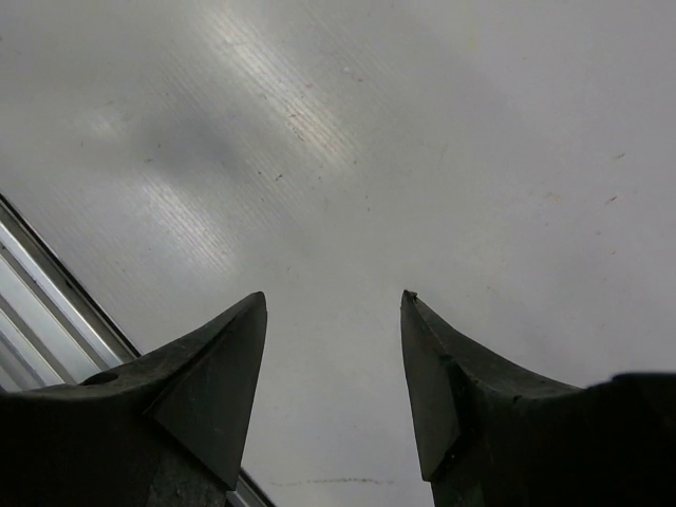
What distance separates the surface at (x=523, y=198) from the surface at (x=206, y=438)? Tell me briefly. The surface at (x=523, y=198) and the surface at (x=206, y=438) are 31.3cm apart.
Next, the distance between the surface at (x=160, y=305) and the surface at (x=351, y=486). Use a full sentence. Taking depth into account, the surface at (x=160, y=305) and the surface at (x=351, y=486) are 21.6cm apart.
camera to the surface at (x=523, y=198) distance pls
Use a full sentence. In this image, the depth of the surface at (x=523, y=198) is roughly 33.6cm.
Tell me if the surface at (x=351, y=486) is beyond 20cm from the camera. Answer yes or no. Yes.
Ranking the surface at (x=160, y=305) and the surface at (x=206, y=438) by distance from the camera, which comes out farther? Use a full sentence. Looking at the surface at (x=160, y=305) and the surface at (x=206, y=438), the one further back is the surface at (x=160, y=305).
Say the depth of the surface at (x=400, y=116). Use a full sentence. From the viewpoint of this photo, the surface at (x=400, y=116) is 33.8cm away.
